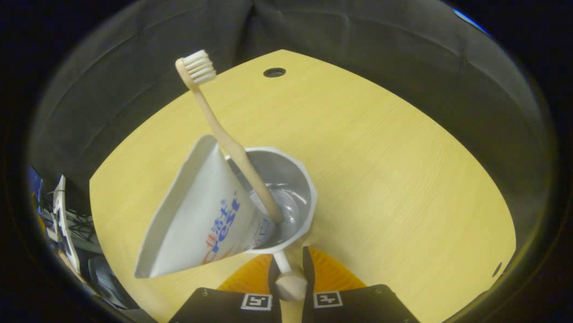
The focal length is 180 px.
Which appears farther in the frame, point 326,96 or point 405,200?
point 326,96

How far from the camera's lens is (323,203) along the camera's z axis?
0.232m

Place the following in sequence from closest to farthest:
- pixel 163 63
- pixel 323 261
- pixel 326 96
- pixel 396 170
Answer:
pixel 323 261
pixel 396 170
pixel 326 96
pixel 163 63

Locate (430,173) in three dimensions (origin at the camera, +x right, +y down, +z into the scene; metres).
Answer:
(0.261, 0.021, 0.237)

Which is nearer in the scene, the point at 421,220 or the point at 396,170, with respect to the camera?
the point at 421,220

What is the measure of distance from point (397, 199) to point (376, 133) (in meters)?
0.143

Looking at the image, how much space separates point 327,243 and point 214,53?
0.932 meters

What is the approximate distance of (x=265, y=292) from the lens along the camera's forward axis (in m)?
0.071

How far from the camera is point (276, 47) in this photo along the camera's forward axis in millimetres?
649

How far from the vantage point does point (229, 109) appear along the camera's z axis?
35.5 centimetres

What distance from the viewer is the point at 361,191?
0.236 metres

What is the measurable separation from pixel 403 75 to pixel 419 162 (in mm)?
289

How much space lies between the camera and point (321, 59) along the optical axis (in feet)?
1.733

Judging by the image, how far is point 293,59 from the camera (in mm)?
469

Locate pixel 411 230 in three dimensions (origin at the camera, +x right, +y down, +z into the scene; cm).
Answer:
(18.7, 11.4, 19.2)

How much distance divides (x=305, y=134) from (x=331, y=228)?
17.8 cm

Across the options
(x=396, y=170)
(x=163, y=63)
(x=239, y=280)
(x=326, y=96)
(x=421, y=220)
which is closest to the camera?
(x=239, y=280)

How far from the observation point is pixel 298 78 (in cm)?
40.1

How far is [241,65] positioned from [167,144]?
371 millimetres

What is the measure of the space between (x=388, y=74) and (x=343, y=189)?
40.9cm

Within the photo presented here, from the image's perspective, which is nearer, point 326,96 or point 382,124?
point 382,124

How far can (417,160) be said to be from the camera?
25.4cm

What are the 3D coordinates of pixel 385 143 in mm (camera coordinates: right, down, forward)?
(179, -39, 278)
